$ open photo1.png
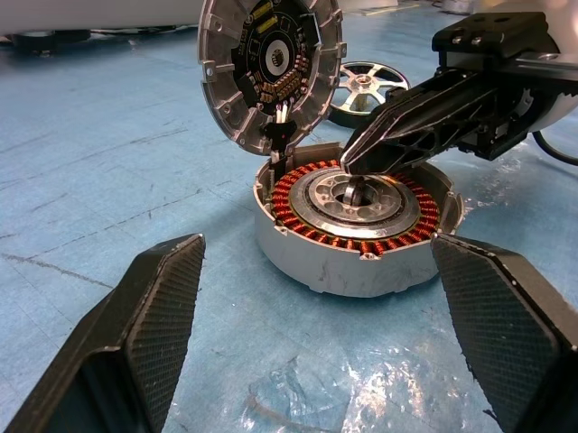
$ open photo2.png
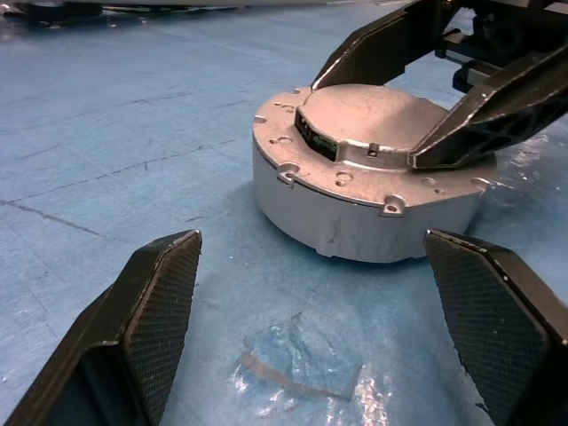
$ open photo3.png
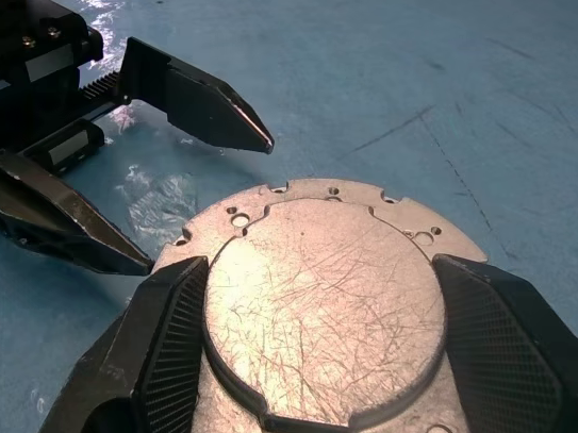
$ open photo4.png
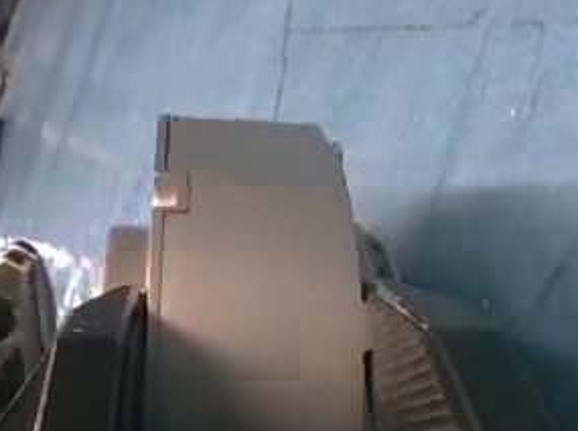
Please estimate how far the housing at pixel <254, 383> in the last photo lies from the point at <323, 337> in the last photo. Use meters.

I get 0.010 metres.

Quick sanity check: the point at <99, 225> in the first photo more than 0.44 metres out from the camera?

nope

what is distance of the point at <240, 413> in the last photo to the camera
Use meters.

Roughly 0.088 metres.

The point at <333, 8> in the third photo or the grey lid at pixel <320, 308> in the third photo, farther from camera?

The point at <333, 8> in the third photo sits farther back.

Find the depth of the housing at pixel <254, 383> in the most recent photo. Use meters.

The depth is 0.089 metres.

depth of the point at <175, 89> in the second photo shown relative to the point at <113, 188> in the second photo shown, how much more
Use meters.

Depth difference is 0.110 metres.

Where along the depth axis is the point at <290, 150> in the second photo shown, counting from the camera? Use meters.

About 0.126 metres from the camera.

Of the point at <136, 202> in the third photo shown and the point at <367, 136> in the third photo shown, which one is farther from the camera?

I'd go with the point at <367, 136> in the third photo shown.

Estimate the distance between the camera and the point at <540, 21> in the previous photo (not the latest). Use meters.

Somewhere near 0.303 metres.

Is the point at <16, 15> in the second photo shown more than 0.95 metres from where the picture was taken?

nope

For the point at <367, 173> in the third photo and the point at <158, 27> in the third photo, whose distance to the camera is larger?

Probably the point at <158, 27> in the third photo.

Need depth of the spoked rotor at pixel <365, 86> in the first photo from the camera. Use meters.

Roughly 0.298 metres from the viewpoint.

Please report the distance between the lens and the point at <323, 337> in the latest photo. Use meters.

Approximately 0.092 metres.

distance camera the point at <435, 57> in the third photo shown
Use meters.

Its depth is about 0.261 metres.

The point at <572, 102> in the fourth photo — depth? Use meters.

0.135 metres or so.

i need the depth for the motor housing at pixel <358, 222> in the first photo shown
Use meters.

Estimated at 0.150 metres.

